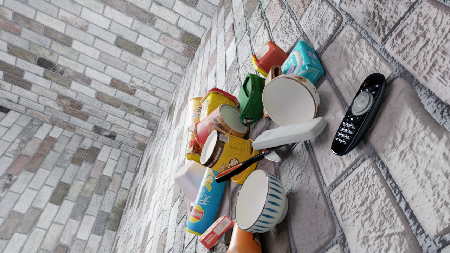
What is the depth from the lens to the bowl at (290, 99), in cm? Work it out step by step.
Edge pixels: (262, 99), (319, 99)
Real span across the line of sight ≈ 11.4 cm
Apparent span = 319 − 262 = 57 px
Focal length ≈ 320 px
Distance = focal length × real span / apparent span = 320 × 11.4 / 57 = 64.0 cm
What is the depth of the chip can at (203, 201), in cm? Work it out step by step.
Edge pixels: (217, 172), (195, 234)
Real span across the line of sight ≈ 18.1 cm
Apparent span = √((217 − 195)² + (234 − 172)²) = 66 px
Distance = focal length × real span / apparent span = 320 × 18.1 / 66 = 87.8 cm
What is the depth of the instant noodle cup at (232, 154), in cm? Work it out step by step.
Edge pixels: (204, 142), (255, 168)
Real span across the line of sight ≈ 14.4 cm
Apparent span = √((255 − 204)² + (168 − 142)²) = 57 px
Distance = focal length × real span / apparent span = 320 × 14.4 / 57 = 80.8 cm
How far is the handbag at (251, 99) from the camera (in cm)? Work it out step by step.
Edge pixels: (252, 74), (249, 126)
Real span across the line of sight ≈ 14.6 cm
Apparent span = √((252 − 249)² + (126 − 74)²) = 52 px
Distance = focal length × real span / apparent span = 320 × 14.6 / 52 = 89.8 cm
